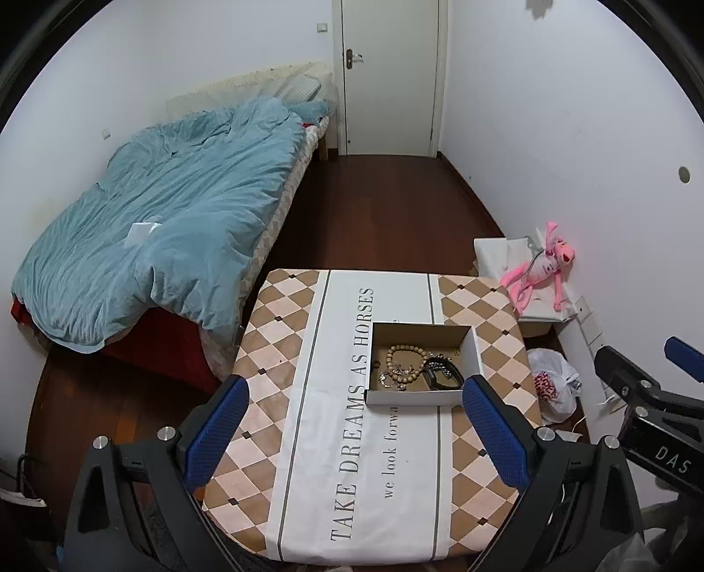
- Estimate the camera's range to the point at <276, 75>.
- 156.4 centimetres
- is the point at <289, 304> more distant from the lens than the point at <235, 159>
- no
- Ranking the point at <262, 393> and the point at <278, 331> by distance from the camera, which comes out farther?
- the point at <278, 331>
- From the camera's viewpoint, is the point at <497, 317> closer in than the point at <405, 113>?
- yes
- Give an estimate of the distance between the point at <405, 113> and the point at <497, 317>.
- 221.7 centimetres
